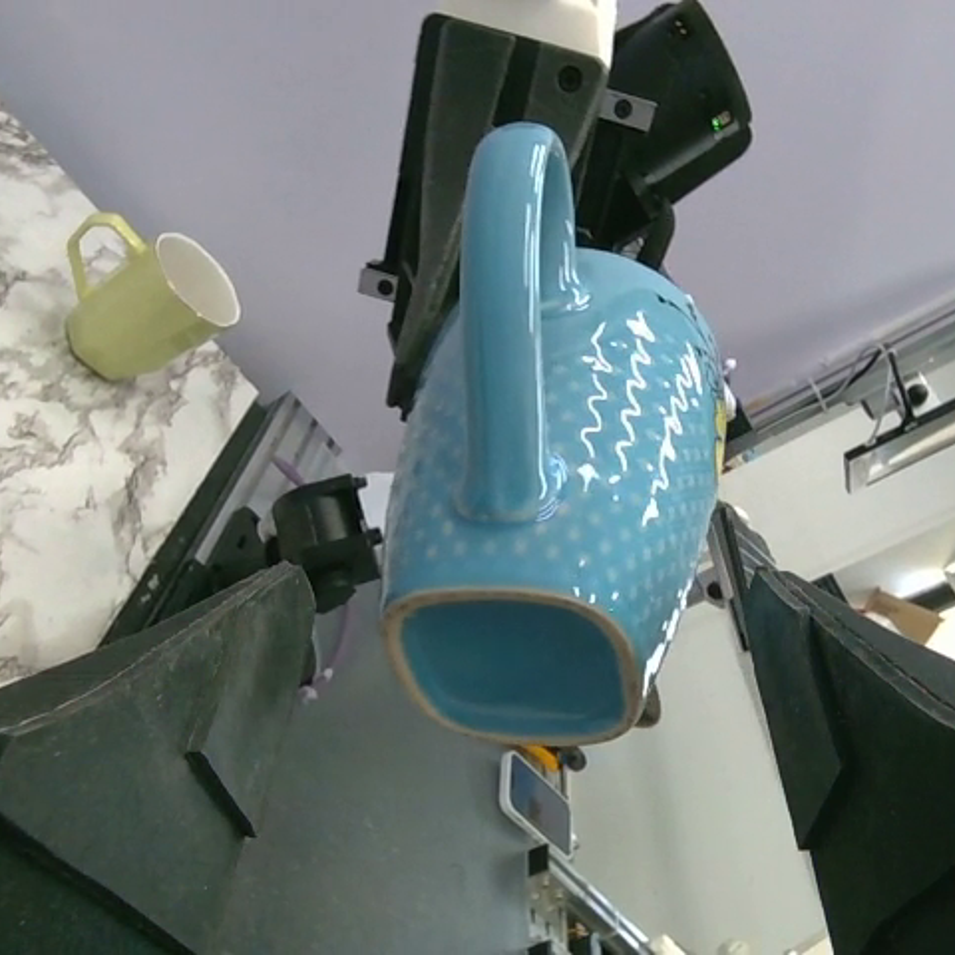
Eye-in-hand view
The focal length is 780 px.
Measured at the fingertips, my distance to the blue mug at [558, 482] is 0.9 in.
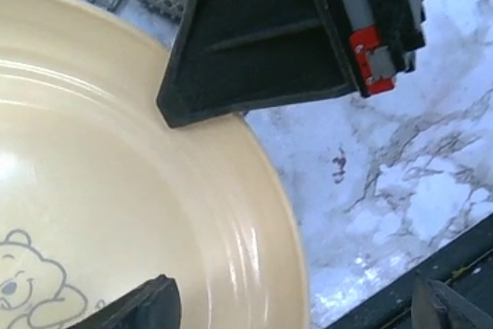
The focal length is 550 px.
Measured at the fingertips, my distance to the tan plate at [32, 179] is 4.6 in.
